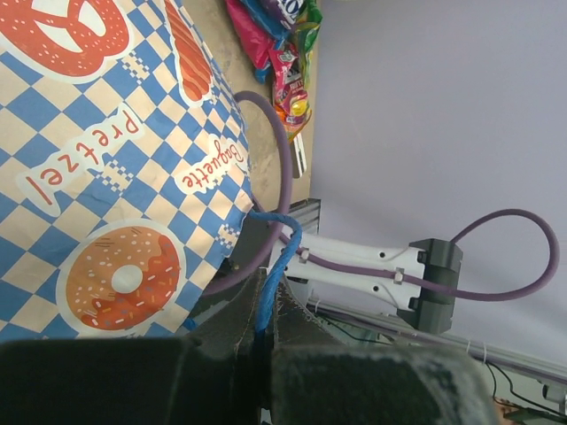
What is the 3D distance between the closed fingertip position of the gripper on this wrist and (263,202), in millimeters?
562

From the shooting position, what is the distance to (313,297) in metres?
1.000

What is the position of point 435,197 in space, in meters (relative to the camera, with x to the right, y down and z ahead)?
(0.342, -0.043, 0.796)

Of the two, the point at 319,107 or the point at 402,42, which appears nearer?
the point at 402,42

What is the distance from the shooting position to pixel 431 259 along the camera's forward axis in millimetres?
342

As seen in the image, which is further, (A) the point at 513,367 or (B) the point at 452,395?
(A) the point at 513,367

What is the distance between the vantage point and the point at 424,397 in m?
0.030

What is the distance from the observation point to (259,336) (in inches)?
3.12

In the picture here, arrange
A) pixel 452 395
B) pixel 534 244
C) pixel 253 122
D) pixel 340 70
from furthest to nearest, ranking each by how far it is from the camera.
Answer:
pixel 340 70 > pixel 534 244 > pixel 253 122 > pixel 452 395

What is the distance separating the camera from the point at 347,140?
87.1cm

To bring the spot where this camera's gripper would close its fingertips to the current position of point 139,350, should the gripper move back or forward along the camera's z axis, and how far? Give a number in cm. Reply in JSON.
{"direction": "back", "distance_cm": 11.6}

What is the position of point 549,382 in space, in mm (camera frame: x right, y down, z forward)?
(542, 346, 706)

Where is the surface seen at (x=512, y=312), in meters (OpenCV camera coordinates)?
(0.500, 0.217, 0.758)

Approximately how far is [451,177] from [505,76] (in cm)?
22.4

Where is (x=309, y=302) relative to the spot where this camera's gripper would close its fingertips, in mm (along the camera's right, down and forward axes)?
(70, 224, 839)

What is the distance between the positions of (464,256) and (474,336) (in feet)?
0.644

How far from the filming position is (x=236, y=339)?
0.074 meters

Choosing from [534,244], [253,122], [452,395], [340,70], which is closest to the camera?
[452,395]

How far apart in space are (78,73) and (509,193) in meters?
0.801

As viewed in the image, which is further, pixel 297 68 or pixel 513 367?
pixel 513 367

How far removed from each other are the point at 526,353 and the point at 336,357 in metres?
0.945

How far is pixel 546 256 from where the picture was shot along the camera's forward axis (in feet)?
2.317

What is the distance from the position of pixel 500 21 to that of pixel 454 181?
32.7cm

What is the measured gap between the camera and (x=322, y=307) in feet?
3.203

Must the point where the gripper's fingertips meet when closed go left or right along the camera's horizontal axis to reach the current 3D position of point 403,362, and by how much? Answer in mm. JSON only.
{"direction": "right", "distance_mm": 19}

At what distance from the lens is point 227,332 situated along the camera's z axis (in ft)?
0.260

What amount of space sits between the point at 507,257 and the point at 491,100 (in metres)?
0.337
